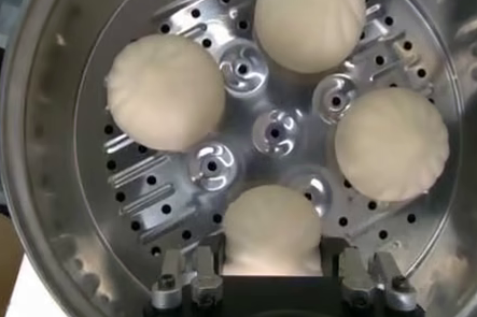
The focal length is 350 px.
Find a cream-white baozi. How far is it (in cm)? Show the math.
Location: (391, 138)
Edge pixels: (335, 145), (448, 145)
Apparent size = 448 - 335 = 113 px
Physical size ≈ 6.9 cm
Distance = focal length · physical size / apparent size = 350 · 6.9 / 113 = 21.4 cm
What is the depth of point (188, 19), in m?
0.252
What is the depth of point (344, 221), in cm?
25.7
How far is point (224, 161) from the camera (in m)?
0.250
